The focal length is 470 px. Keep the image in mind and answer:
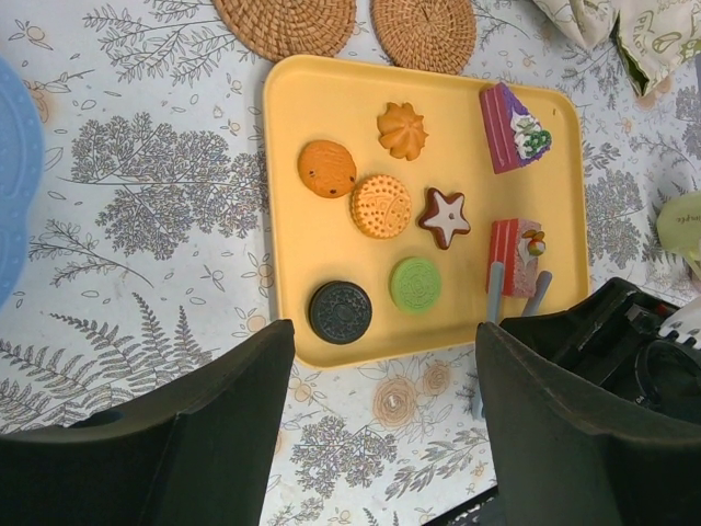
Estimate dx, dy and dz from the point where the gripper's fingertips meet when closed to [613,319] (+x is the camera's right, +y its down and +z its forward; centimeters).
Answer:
(14.6, 1.3, 11.7)

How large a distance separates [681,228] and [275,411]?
0.514 meters

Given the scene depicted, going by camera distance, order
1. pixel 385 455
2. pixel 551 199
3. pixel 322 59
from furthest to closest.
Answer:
pixel 551 199 > pixel 385 455 > pixel 322 59

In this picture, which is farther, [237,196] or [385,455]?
[385,455]

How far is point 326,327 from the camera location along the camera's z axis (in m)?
0.333

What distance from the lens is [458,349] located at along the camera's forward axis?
39.6cm

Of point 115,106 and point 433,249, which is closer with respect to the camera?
point 115,106

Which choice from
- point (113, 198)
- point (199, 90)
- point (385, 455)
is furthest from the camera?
point (385, 455)

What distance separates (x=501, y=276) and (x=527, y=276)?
2.2 centimetres

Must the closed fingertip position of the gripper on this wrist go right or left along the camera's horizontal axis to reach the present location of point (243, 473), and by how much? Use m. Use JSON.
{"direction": "left", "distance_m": 0.034}

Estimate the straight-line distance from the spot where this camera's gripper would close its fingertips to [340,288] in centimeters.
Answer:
19.0

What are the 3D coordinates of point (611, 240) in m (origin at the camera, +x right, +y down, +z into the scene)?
(0.278, -0.024, 0.476)

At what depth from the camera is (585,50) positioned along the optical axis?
419 millimetres

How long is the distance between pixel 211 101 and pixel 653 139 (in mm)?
477

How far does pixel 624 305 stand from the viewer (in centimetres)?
26.2

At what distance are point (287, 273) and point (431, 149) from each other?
15.7cm

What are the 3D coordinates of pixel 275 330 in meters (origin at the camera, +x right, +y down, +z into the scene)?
(-0.020, 0.019, 0.133)

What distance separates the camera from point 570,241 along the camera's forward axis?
44.7 centimetres

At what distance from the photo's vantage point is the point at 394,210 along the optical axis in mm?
358

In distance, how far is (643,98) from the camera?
501mm

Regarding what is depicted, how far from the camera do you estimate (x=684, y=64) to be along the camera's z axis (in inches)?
21.00

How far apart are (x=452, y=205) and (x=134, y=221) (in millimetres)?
231

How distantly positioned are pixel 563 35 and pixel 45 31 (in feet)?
1.412

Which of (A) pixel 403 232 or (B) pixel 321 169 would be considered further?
(A) pixel 403 232

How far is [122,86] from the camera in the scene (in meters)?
0.299

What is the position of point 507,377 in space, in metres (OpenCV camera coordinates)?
(0.036, 0.026, 0.105)

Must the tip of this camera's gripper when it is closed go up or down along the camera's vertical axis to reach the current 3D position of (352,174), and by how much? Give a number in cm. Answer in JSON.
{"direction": "up", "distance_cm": 8.5}
